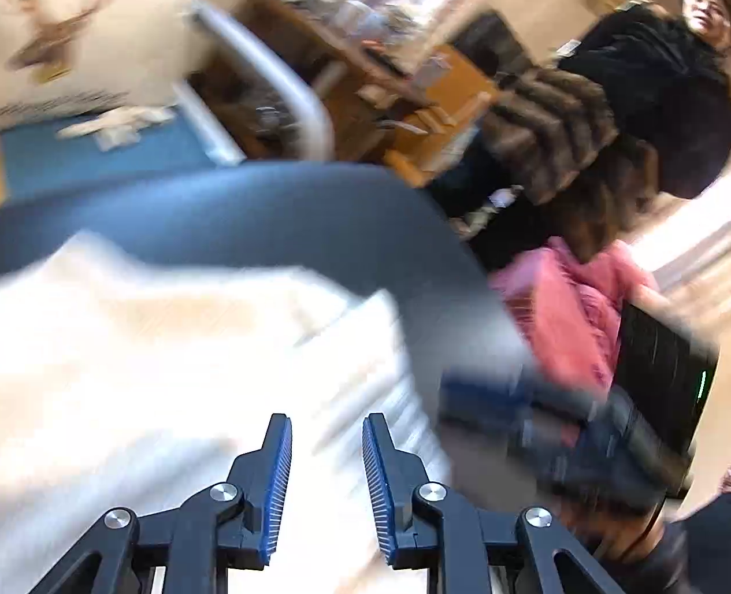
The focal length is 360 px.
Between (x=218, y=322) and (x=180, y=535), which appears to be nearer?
(x=180, y=535)

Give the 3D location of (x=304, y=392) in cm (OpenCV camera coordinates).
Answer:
(-3.6, 5.7, 20.7)

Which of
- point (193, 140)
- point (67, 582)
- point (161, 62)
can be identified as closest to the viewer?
point (67, 582)

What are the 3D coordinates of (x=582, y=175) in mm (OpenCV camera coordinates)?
(591, -339, 793)

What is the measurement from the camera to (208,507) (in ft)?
0.220

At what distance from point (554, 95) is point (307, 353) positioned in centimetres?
92.9

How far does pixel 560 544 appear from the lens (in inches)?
2.37

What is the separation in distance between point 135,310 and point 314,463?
0.437 ft

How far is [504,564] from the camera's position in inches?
2.67

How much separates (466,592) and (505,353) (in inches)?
18.22

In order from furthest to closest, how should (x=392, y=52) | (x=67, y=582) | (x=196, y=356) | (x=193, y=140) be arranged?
(x=392, y=52) > (x=193, y=140) > (x=196, y=356) > (x=67, y=582)

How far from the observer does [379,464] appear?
3.74 inches

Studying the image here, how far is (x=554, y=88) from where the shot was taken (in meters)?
0.730

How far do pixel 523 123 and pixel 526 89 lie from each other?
12.7cm

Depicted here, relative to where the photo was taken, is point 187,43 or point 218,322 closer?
point 218,322

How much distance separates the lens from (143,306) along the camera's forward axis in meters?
0.170

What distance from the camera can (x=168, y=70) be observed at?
0.420 m

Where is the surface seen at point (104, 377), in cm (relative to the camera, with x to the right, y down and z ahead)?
(-12.7, 3.7, 13.7)

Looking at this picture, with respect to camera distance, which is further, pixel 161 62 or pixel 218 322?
pixel 161 62

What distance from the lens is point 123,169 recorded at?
40.5cm

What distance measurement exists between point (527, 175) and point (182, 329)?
91.7 centimetres

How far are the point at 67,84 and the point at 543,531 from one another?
612mm

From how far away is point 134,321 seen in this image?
0.536 feet
